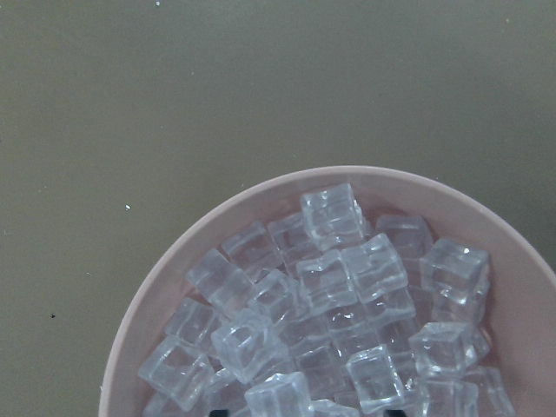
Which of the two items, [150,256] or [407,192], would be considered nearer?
[407,192]

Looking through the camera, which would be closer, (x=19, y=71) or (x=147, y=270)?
(x=147, y=270)

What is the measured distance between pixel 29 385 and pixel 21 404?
0.01 metres

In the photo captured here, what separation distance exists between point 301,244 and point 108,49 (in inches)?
8.07

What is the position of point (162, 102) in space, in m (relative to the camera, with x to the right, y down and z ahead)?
(-0.081, -0.075, 0.281)

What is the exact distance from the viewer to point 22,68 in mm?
283

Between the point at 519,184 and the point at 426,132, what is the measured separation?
0.236ft

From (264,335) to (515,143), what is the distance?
222 mm

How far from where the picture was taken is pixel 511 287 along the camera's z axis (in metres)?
0.19

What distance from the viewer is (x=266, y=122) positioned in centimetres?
28.0

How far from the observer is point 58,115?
27.7 centimetres

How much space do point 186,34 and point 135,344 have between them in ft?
0.72

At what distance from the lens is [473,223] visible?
179mm

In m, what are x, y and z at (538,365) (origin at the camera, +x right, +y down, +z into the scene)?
(0.120, 0.072, 0.186)

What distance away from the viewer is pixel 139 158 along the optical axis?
0.897 feet

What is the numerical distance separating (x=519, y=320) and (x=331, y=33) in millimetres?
221

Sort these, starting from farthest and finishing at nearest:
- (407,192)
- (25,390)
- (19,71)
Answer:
(19,71)
(25,390)
(407,192)

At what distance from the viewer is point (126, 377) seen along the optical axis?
0.17 metres

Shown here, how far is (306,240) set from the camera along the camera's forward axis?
20.0 centimetres

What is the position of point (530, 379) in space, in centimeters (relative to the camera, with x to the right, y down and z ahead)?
(12.0, 8.0, 19.1)

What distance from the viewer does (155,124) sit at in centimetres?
27.8

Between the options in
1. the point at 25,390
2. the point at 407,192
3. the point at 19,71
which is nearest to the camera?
the point at 407,192

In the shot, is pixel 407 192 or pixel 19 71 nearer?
pixel 407 192
